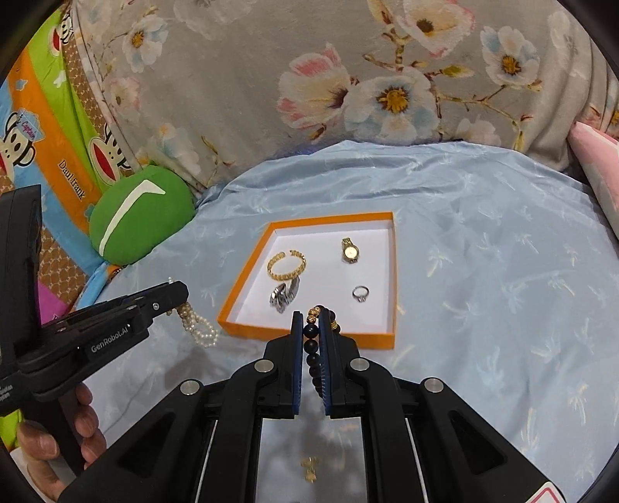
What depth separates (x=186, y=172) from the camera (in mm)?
625

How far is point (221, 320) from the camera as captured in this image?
27.8cm

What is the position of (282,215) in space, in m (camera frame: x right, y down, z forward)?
(-0.059, -0.092, 0.491)

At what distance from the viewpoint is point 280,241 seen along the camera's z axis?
41.2 centimetres

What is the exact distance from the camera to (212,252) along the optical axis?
1.503 ft

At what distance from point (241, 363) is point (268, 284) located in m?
0.125

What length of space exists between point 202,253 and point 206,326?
0.317 m

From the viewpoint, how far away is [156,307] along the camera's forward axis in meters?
0.138

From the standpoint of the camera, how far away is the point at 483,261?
25.3 centimetres

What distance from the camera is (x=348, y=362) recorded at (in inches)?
3.20

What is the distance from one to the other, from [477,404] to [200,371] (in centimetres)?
30.5

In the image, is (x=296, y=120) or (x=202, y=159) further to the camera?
(x=202, y=159)

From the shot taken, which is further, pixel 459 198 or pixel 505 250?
pixel 459 198

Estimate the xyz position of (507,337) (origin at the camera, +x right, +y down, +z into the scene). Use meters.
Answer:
(0.206, 0.081, 0.178)

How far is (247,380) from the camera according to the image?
0.070 meters

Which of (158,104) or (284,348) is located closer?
(284,348)

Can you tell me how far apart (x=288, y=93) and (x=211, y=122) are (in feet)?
0.700

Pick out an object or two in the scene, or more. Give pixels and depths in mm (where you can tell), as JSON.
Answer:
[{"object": "green cushion", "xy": [139, 221], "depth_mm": 534}, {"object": "gold watch", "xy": [349, 250], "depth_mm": 329}, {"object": "silver watch", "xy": [285, 295], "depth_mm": 306}, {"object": "black bead bracelet", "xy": [314, 348]}, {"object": "silver ring", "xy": [360, 293]}, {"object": "gold bangle", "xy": [287, 265]}]
